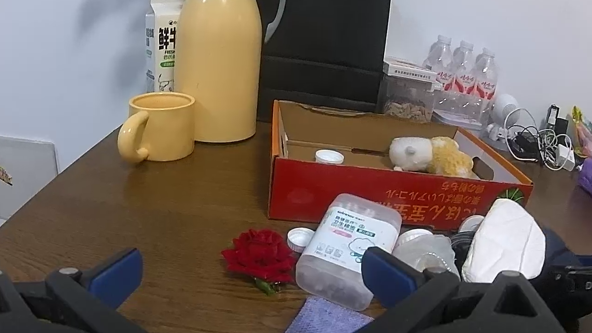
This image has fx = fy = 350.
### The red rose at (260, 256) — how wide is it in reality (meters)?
It measures about 0.053 meters.

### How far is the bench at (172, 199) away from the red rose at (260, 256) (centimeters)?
approx 15.8 centimeters

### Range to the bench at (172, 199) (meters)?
The camera is 0.376 meters from the bench at (172, 199).

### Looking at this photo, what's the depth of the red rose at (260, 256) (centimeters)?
Estimated at 25.3 centimeters.

